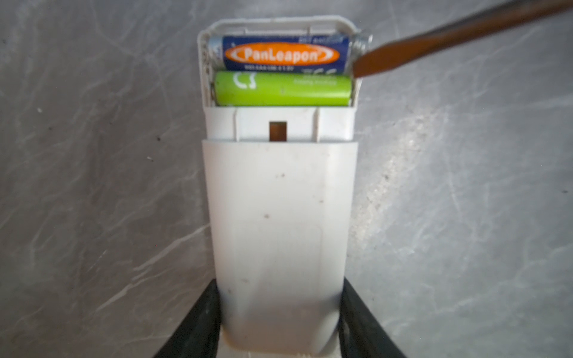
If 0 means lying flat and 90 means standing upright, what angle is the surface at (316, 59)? 14 deg
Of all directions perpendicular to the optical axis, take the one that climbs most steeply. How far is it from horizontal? 16 deg
